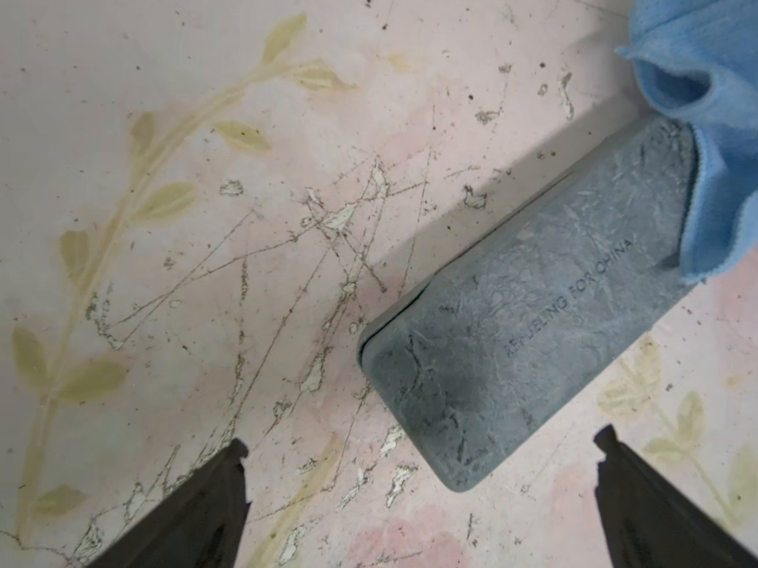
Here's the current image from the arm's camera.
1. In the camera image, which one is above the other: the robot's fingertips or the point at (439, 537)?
the robot's fingertips
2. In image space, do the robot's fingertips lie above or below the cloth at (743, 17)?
below
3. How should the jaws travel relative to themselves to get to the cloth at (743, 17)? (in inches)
5.3 right, 4.1 up and 4.6 forward
